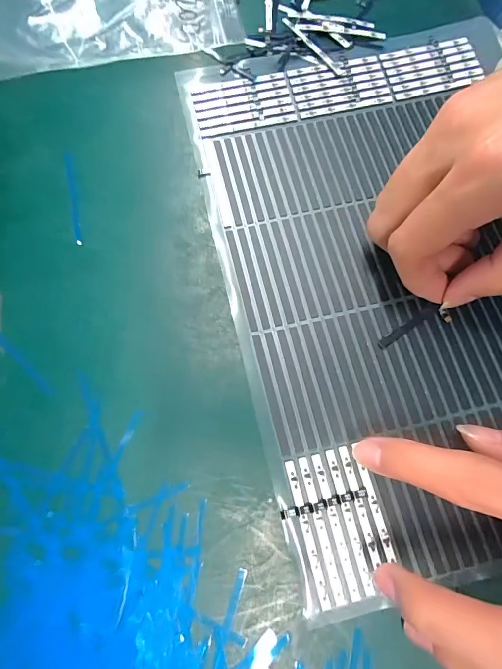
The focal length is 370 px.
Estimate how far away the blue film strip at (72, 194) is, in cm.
21.2
